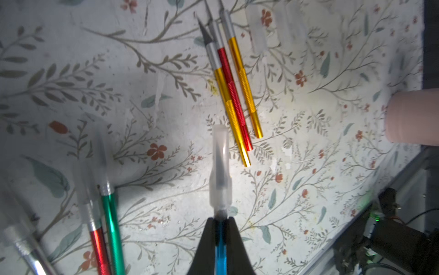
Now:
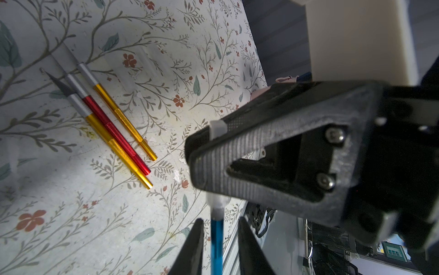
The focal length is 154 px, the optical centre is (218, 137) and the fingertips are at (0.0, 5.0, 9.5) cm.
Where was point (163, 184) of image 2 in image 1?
[258, 168]
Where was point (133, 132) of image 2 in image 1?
[248, 100]
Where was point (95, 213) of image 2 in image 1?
[198, 168]
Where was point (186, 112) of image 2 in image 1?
[304, 94]
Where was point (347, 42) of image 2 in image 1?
out of view
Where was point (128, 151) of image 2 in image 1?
[239, 118]
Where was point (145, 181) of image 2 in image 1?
[244, 157]
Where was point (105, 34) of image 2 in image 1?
out of view
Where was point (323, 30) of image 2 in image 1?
out of view
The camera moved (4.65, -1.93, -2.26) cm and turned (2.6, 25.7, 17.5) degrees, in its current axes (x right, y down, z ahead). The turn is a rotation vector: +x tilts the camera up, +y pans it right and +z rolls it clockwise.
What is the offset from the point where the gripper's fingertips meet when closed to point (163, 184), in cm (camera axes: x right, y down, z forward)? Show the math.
In image 1: (258, 168)
Lens distortion: small
With the camera's turn undone = (258, 168) rotated by (-2.6, -25.7, -17.5) degrees = (197, 172)
Disparity in x = 197 - 163 = 34 px
Pixels from centre = 197 - 218 = -21 px
Depth = (focal length · move right - pixels from centre · move ahead) / disparity = (154 · 4.65 - (-21) · (-2.26)) / 34 = (716.1 - 47.46) / 34 = 668.64 / 34 = 19.7 cm
Right of the camera ≈ -7.1 cm
Down from the camera ≈ 5.6 cm
Offset = (right, down, depth) - fingertips = (-7.1, 5.6, 19.7) - (0.0, 5.0, 9.5) = (-7.1, 0.6, 10.2) cm
If I closed now, would that point be between the fingertips? no
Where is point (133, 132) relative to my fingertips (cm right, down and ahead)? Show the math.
In image 1: (248, 100)
Lens distortion: small
With the camera's turn undone = (248, 100) rotated by (-2.6, -25.7, -17.5) degrees = (167, 110)
Disparity in x = 167 - 133 = 34 px
Pixels from centre = 167 - 218 = -51 px
Depth = (focal length · move right - pixels from centre · move ahead) / disparity = (154 · 4.65 - (-51) · (-2.26)) / 34 = (716.1 - 115.26) / 34 = 600.84 / 34 = 17.7 cm
Right of the camera ≈ -9.9 cm
Down from the camera ≈ -0.5 cm
Offset = (right, down, depth) - fingertips = (-9.9, -0.5, 17.7) - (0.0, 5.0, 9.5) = (-9.9, -5.5, 8.2) cm
If I closed now, would that point be between the fingertips? no
